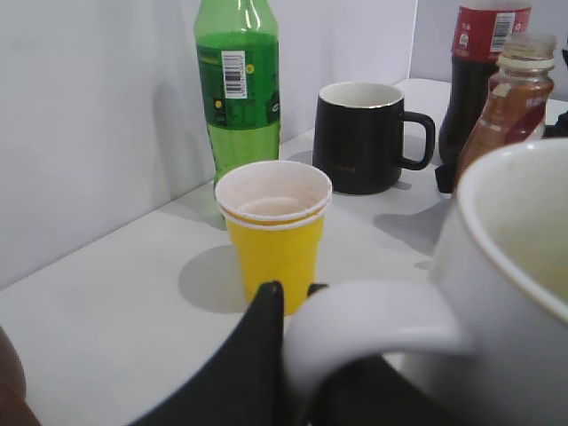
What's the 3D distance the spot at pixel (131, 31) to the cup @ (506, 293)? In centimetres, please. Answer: ~34.7 centimeters
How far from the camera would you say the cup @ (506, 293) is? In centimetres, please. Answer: ~6.7 centimeters
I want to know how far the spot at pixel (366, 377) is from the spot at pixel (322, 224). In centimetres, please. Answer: ~19.7 centimeters
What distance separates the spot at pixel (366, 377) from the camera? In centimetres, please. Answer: ~7.4 centimeters
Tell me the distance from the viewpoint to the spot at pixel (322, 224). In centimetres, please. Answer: ~27.0 centimeters
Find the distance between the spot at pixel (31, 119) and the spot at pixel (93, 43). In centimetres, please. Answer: ~7.1 centimeters
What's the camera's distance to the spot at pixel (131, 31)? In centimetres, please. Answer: ~34.3 centimeters
